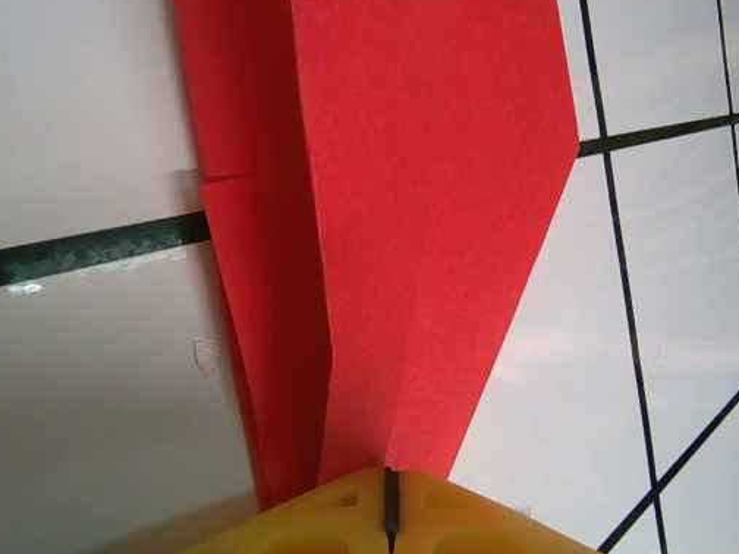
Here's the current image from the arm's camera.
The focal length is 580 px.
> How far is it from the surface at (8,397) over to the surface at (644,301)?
15 cm
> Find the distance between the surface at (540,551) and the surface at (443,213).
6 cm
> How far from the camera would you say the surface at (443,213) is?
10 cm
